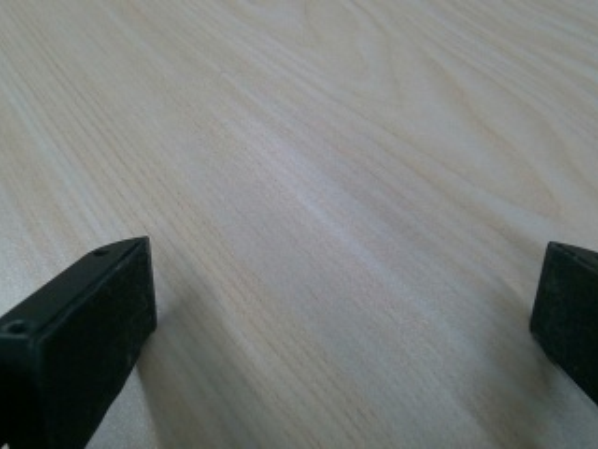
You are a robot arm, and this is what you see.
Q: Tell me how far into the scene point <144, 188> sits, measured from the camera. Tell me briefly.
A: Looks like 4.6 inches.
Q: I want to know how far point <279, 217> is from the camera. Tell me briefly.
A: Close to 4.4 inches.
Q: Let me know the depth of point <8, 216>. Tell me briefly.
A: 4.4 inches.
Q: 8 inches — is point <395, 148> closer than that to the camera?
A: Yes.
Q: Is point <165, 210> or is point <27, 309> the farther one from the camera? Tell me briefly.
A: Point <165, 210> is farther.
